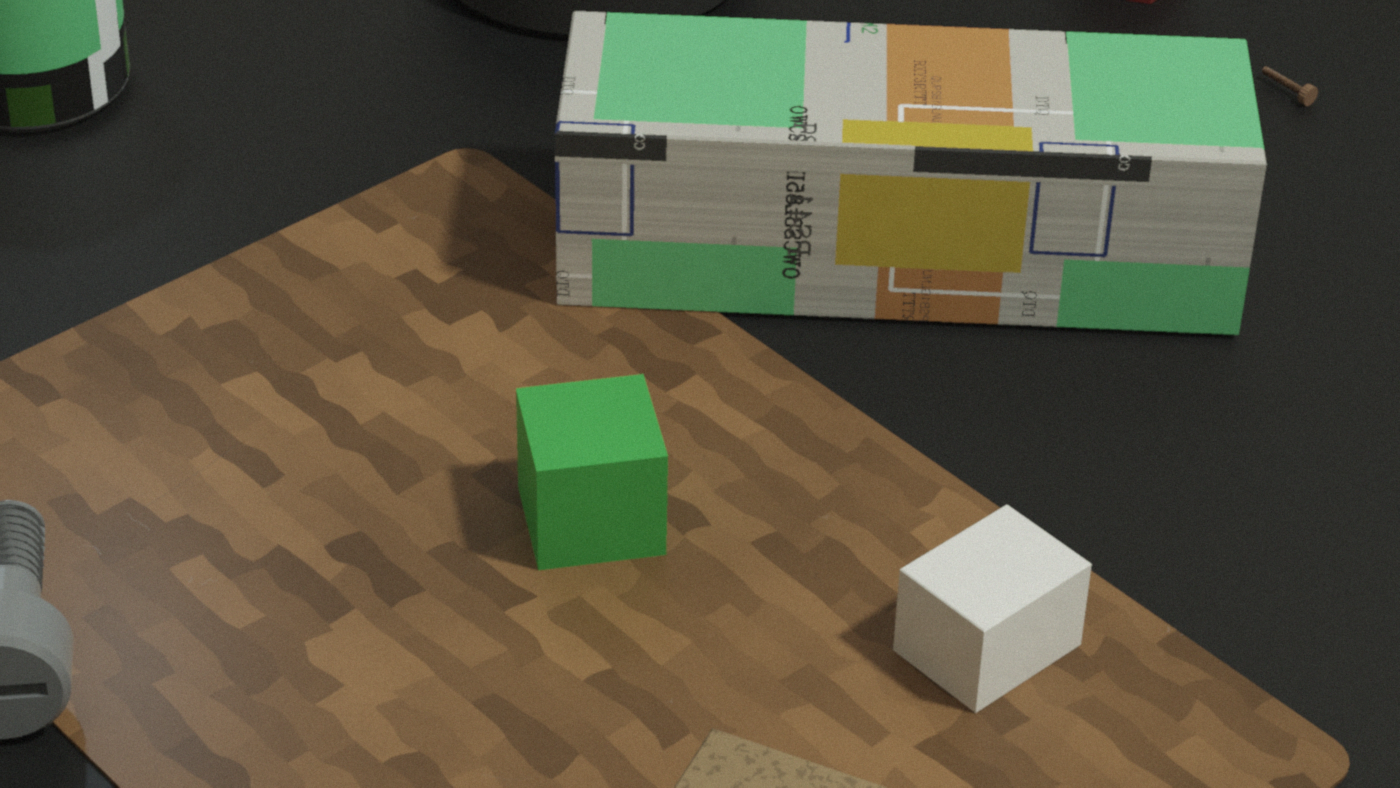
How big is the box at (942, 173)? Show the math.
Actual span ≈ 21.4 cm
Opposite edges: (555, 156), (1262, 188)
Apparent span = √((1262 - 555)² + (188 - 156)²) = 708 px
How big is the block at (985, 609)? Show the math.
Actual span ≈ 5.4 cm
Opposite edges: (908, 660), (1074, 552)
Apparent span = √((1074 - 908)² + (660 - 552)²) = 198 px
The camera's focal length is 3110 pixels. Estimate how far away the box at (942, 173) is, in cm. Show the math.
Depth = focal length · actual span / apparent span = 3110 · 21.4 / 708 = 94.0 cm
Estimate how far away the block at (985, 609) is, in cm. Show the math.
Depth = focal length · actual span / apparent span = 3110 · 5.4 / 198 = 84.8 cm
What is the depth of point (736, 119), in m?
0.942
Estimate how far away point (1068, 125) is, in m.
0.943
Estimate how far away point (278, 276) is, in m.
0.986
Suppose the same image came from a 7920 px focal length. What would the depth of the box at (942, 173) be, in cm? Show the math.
Depth = focal length · actual span / apparent span = 7920 · 21.4 / 708 = 239.4 cm
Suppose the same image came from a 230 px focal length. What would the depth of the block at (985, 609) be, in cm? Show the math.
Depth = focal length · actual span / apparent span = 230 · 5.4 / 198 = 6.3 cm
